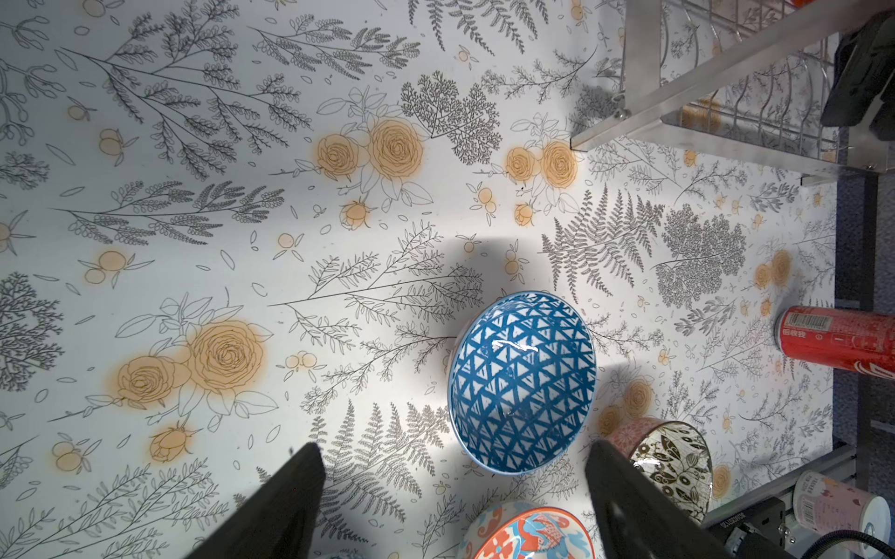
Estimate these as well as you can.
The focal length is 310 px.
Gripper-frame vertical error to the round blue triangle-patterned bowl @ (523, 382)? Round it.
Down by 10cm.

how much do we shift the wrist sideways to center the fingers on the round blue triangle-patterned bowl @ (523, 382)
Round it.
Right by 6cm.

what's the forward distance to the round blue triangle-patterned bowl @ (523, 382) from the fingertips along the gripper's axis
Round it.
13cm.

